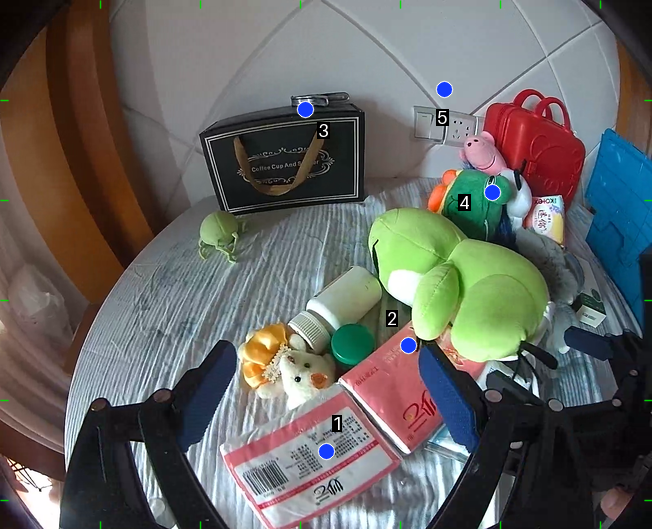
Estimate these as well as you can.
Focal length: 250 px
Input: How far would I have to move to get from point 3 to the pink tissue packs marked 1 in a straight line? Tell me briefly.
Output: That's roughly 45.6 cm.
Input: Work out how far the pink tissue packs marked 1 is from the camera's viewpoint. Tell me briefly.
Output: I'd estimate 15.0 cm.
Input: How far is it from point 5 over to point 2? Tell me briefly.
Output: roughly 52.8 cm
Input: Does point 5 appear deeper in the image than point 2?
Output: Yes.
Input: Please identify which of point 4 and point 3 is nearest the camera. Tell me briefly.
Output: That would be point 4.
